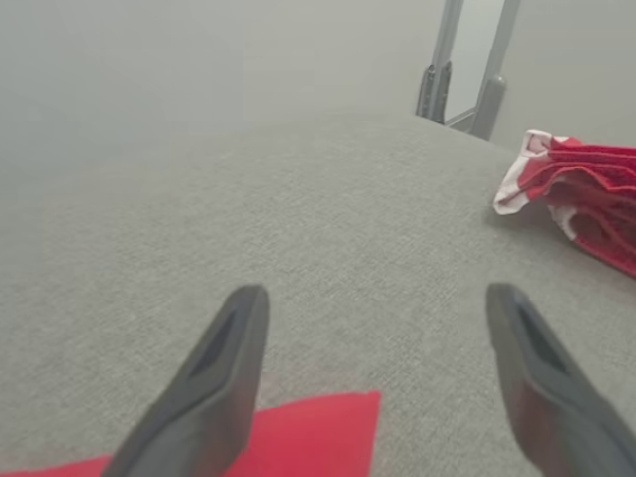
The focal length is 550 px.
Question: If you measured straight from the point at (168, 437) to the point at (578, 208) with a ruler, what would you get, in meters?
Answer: It's about 0.287 meters.

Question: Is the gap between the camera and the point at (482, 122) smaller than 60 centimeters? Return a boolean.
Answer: false

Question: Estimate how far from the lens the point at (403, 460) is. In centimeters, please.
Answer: About 17.4 centimeters.

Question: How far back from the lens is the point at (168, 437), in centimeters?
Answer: It's about 7.2 centimeters away.

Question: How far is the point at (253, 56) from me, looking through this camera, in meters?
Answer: 0.791 meters.

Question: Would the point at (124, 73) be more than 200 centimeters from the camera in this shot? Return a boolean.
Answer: false

